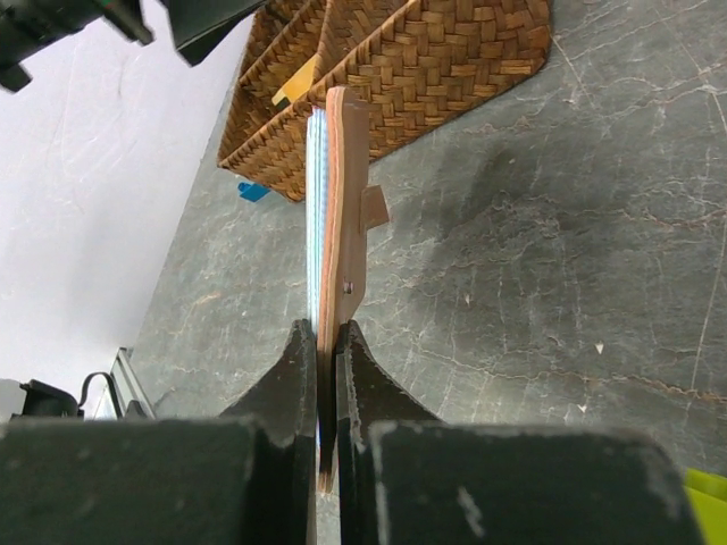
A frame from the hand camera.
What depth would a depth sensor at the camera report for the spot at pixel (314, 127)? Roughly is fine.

Around 12 cm.

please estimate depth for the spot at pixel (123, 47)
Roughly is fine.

76 cm.

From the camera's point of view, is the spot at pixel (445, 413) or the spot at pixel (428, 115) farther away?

The spot at pixel (428, 115), it's more distant.

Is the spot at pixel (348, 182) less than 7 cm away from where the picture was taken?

no

